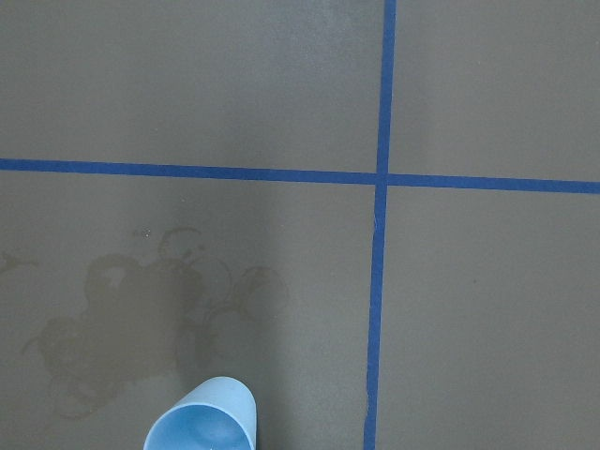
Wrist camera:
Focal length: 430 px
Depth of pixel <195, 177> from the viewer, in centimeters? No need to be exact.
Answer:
37 cm, roughly.
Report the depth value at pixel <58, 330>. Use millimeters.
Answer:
It's roughly 376 mm from the lens.
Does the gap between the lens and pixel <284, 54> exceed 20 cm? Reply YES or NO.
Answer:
YES
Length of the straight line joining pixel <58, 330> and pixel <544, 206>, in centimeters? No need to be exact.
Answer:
The distance is about 43 cm.
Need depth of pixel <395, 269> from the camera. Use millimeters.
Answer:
Looks like 369 mm.
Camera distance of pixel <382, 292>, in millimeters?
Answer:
It's roughly 369 mm from the lens.
